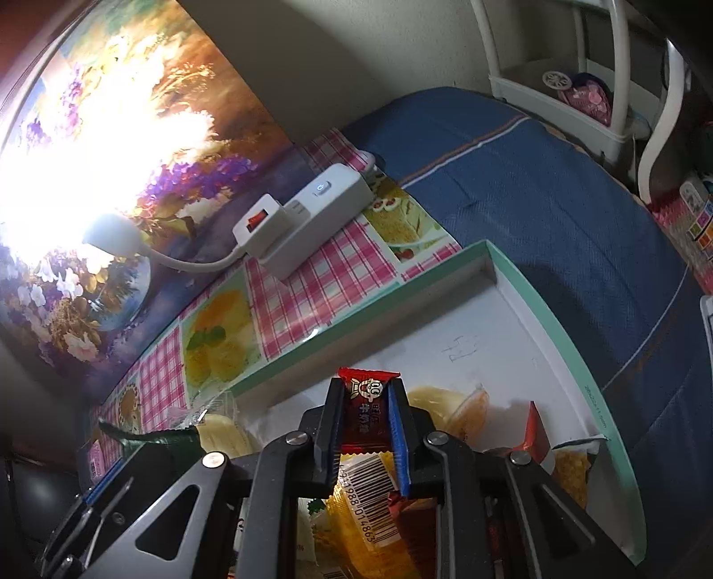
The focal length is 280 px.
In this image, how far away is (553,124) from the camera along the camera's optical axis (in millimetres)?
226

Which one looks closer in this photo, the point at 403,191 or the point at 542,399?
the point at 542,399

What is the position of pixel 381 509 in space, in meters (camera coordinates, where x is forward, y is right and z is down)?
(0.101, 0.009, 0.089)

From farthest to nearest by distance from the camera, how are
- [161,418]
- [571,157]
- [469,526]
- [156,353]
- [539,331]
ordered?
[156,353] → [161,418] → [571,157] → [539,331] → [469,526]

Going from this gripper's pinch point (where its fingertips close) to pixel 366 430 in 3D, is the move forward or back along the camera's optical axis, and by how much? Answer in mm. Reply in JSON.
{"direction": "back", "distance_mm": 19}

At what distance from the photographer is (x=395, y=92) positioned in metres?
0.289

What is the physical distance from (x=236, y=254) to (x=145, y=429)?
0.276 meters

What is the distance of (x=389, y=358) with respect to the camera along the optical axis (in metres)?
0.172

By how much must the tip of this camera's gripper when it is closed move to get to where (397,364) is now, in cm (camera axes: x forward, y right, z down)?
(4.0, 2.1, -0.5)

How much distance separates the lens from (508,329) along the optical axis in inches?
5.88

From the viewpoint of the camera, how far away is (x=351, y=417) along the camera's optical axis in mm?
112

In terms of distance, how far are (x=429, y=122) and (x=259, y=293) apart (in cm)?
26.8

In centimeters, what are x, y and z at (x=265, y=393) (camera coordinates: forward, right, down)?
(18.9, -7.1, 5.9)

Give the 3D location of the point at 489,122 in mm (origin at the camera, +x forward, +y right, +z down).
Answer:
(220, 139, -209)

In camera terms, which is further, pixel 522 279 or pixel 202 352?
pixel 202 352

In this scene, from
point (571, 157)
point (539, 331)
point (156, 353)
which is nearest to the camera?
point (539, 331)

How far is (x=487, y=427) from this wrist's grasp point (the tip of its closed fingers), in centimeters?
7.6

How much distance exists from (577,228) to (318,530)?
0.267 meters

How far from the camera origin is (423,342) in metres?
0.168

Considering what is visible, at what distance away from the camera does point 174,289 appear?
271mm

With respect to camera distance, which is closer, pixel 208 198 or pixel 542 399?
pixel 542 399

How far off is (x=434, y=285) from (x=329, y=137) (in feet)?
0.827

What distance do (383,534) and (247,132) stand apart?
30.6cm

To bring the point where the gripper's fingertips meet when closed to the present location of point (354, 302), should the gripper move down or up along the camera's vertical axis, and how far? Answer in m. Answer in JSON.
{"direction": "up", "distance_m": 0.045}

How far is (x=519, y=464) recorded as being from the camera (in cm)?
6.2

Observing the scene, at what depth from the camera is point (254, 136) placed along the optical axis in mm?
199

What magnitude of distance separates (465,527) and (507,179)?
238 mm
